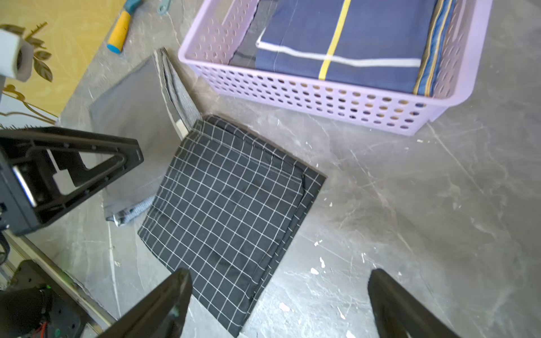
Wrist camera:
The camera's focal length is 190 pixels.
- which direction should the robot hand go, and how much, to face the lilac basket at (x=393, y=111) straight on
- The offset is 4.8 inches to the right and 2.0 inches up.
- Quick one: is the cloth at (x=237, y=193) leftward of the tool tip?
- Yes
- How far forward is the lilac basket at (x=393, y=111), measured from the fingertips along where the gripper points?
- About 5.6 inches along the axis.
